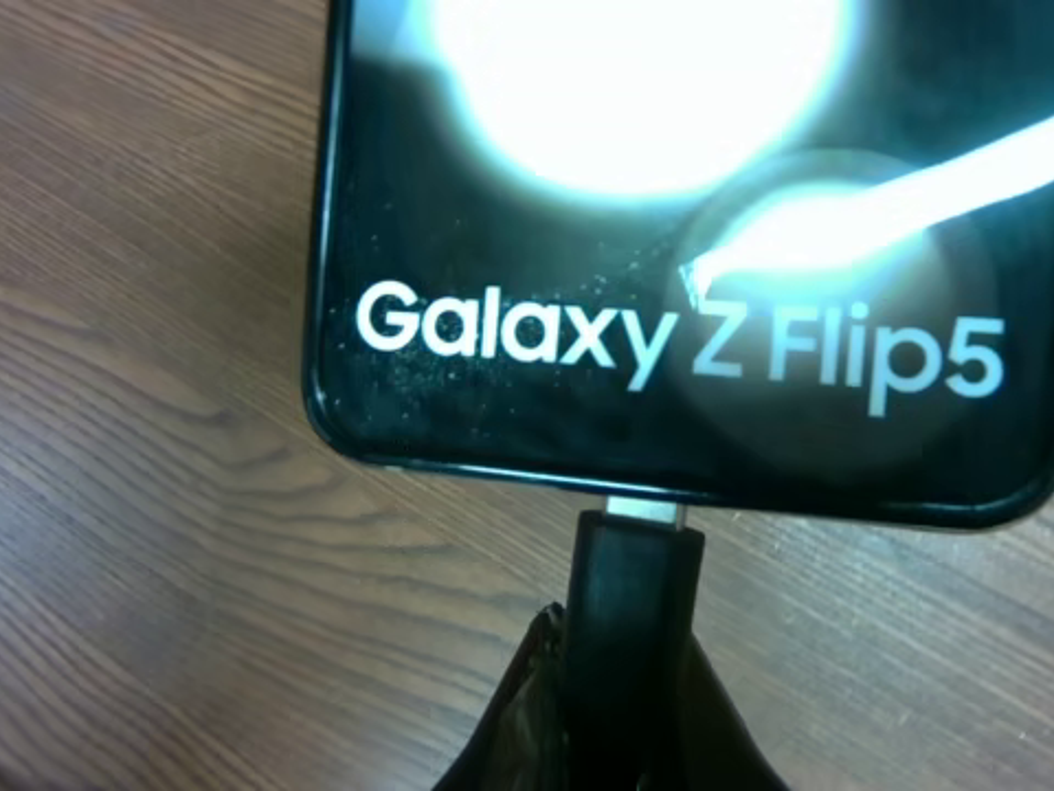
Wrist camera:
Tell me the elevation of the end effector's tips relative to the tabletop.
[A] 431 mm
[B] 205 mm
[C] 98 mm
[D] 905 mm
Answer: B
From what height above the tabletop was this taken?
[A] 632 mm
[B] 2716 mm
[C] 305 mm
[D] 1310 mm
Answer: C
